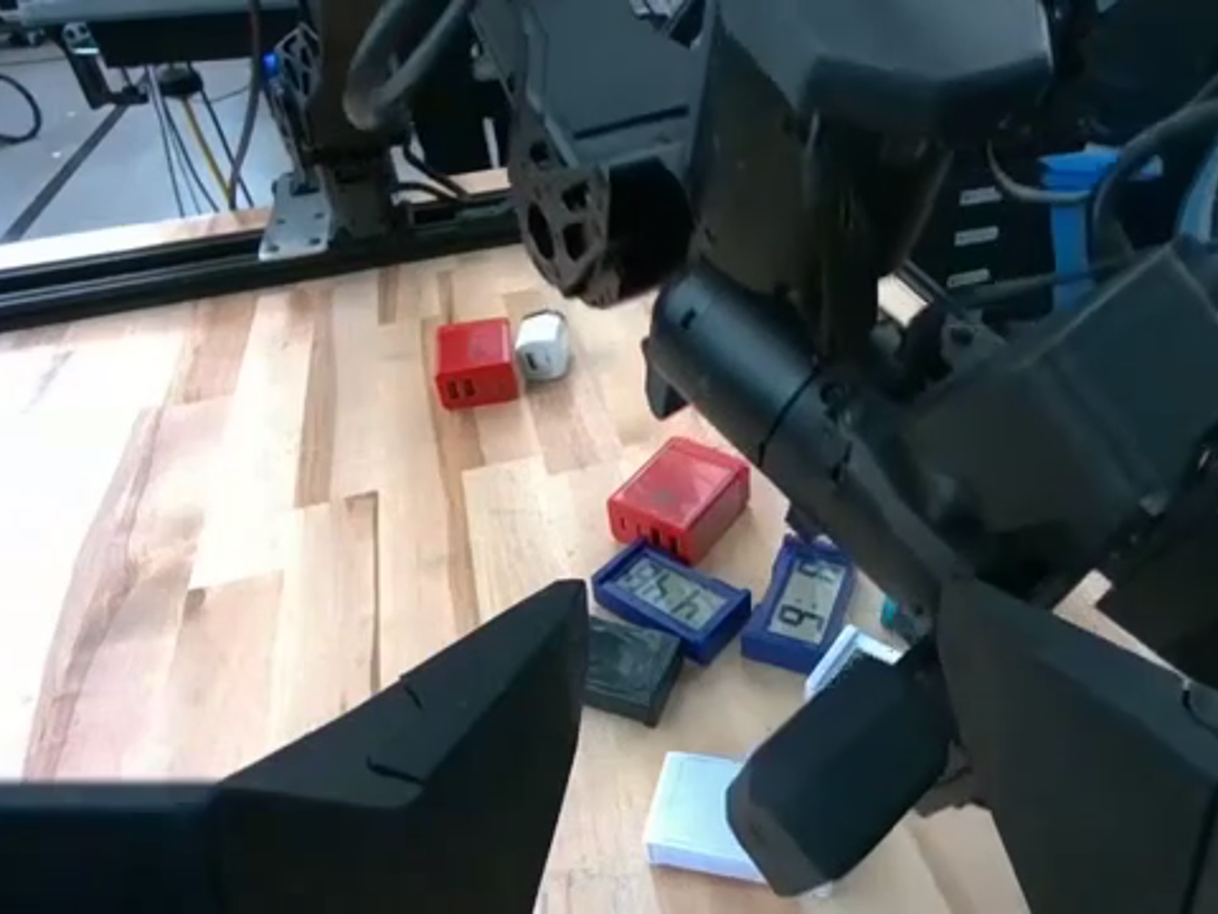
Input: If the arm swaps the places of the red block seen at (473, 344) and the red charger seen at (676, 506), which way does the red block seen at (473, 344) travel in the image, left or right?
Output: Right.
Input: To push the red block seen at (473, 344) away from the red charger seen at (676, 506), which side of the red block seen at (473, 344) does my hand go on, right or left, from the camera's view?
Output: Right.
